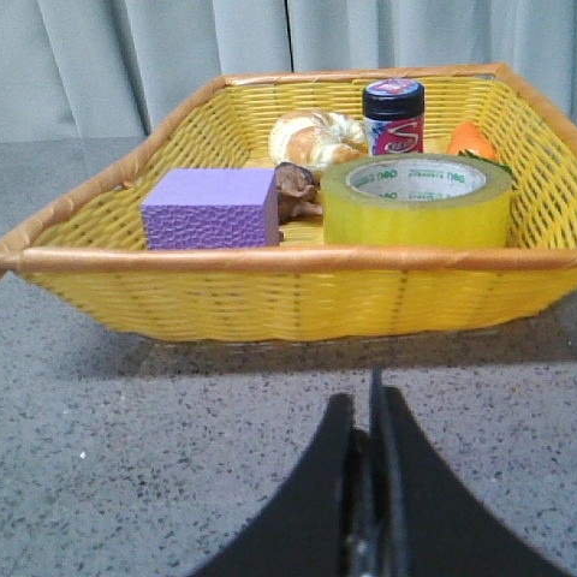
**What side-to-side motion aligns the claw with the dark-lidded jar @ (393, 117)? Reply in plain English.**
23 mm to the right to line up with the dark-lidded jar @ (393, 117).

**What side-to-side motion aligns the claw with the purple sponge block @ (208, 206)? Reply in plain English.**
77 mm to the left to line up with the purple sponge block @ (208, 206).

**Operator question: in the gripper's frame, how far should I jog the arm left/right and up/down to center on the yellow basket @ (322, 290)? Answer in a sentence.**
To center the yellow basket @ (322, 290) on the tool axis, the gripper moves 18 mm to the left and 26 mm down.

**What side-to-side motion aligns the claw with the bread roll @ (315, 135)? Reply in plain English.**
38 mm to the left to line up with the bread roll @ (315, 135).

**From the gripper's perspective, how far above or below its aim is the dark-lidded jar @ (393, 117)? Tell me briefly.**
Approximately 26 mm up.

